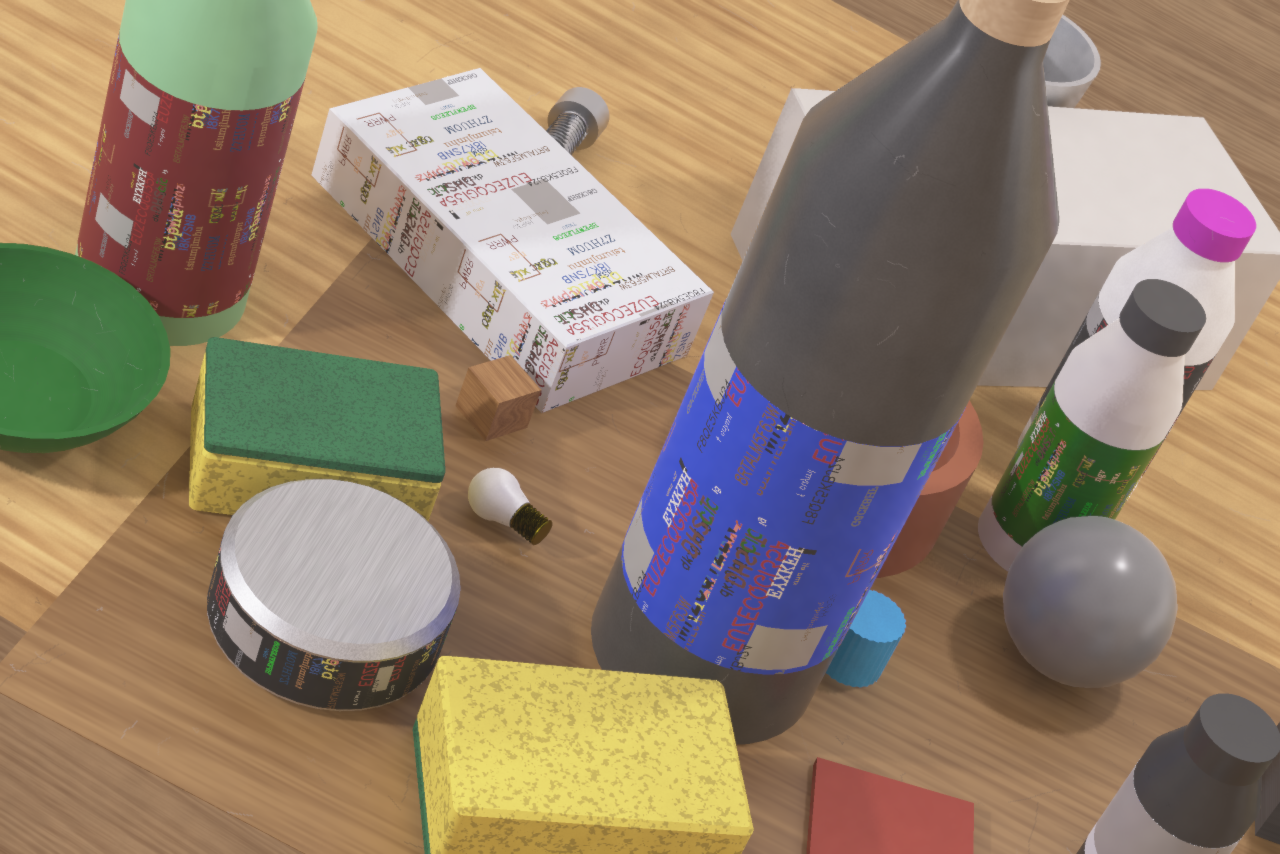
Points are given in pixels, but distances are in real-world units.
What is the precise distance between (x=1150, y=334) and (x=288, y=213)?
14.18 inches

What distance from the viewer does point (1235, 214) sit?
1015mm

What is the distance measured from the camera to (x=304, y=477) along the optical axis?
924 millimetres

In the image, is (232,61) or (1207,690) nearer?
(232,61)

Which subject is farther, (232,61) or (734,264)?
(734,264)

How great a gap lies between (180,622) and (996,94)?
0.341 m

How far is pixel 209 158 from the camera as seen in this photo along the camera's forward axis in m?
0.929

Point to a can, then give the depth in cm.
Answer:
(332, 594), 87.4 cm

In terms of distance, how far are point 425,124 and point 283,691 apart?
301mm

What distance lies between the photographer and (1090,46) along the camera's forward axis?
3.862 ft

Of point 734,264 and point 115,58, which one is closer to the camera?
point 115,58

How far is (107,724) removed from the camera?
85.0cm

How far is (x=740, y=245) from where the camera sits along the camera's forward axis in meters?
1.141

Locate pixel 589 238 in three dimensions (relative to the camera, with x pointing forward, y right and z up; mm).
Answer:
(1055, -21, 78)

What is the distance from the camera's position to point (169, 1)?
0.899 m

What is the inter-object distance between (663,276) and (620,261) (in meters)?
0.019

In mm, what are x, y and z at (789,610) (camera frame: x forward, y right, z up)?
(878, 51, -63)

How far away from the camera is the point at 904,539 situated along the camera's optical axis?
3.290ft
